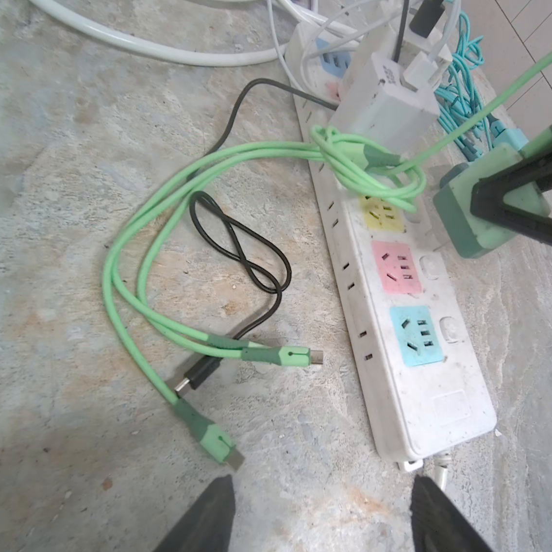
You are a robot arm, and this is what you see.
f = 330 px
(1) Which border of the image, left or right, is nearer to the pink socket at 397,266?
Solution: right
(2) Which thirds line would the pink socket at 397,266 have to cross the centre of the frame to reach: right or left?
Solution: left
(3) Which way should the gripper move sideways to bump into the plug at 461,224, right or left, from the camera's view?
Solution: right
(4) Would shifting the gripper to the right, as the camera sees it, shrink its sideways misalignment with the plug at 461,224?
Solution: yes
